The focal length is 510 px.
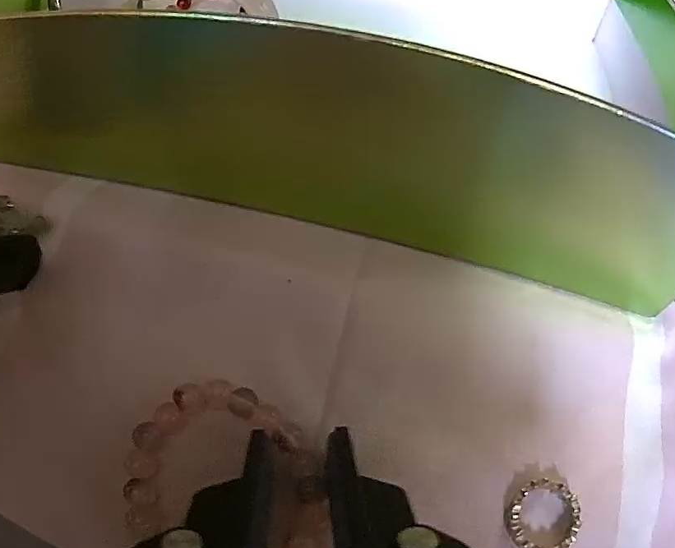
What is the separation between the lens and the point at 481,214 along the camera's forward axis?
140mm

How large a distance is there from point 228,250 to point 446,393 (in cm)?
7.8

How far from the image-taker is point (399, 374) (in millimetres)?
137

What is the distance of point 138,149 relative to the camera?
0.151m

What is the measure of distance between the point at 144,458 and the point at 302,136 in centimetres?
9.5

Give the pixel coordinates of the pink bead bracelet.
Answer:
[172,425]

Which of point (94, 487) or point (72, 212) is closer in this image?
point (94, 487)

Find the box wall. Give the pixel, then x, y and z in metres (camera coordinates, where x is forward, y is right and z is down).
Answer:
[348,135], at (0.129, 0.003, -0.036)

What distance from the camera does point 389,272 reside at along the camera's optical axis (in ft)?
0.510

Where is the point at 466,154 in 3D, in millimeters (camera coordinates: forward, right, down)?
(124, 33, -31)

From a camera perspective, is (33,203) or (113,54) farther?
(33,203)

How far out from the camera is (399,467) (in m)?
0.123

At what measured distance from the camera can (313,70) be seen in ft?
0.373

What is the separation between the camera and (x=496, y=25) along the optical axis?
25.7cm

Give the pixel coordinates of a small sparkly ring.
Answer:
[543, 513]

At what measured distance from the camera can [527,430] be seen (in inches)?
5.14

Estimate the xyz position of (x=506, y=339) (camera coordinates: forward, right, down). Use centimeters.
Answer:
(14.6, 5.1, 1.9)

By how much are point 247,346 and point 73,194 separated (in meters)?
0.090

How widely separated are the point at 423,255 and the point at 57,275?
0.386 feet

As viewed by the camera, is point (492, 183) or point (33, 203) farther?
point (33, 203)
